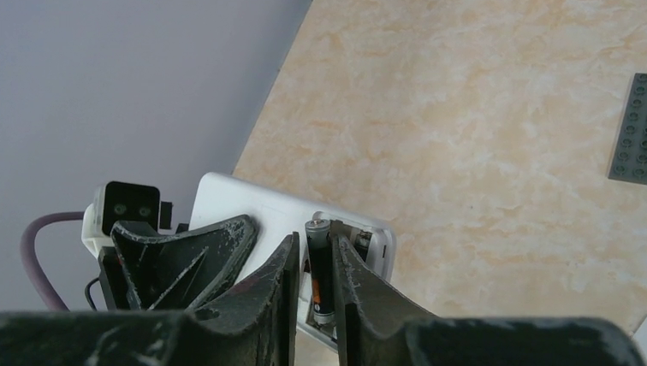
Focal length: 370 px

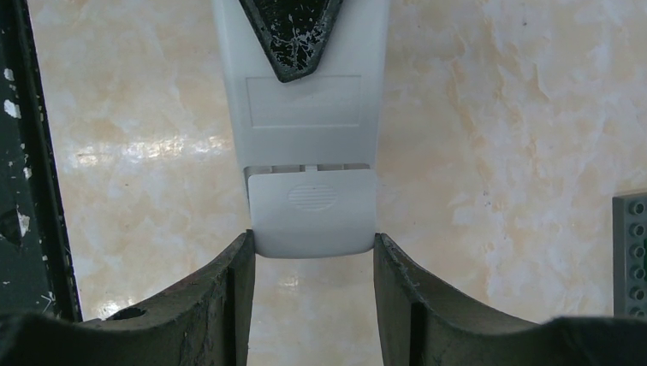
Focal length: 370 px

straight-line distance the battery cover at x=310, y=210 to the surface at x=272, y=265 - 10.1 cm
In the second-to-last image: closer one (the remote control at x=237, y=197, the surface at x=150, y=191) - The remote control at x=237, y=197
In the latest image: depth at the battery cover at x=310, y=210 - 14.4 cm
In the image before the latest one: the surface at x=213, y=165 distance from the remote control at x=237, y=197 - 54.4 cm
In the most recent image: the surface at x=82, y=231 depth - 21.3 cm
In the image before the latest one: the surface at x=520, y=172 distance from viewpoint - 44.0 cm
